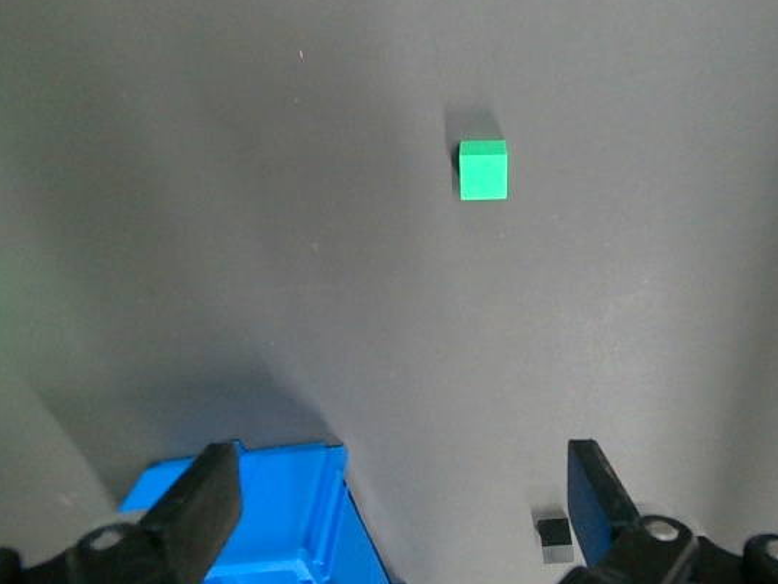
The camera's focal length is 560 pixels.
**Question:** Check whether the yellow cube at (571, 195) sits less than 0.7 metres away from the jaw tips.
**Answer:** Not in frame.

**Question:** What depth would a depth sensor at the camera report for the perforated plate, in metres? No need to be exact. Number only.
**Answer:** Perforated plate not visible.

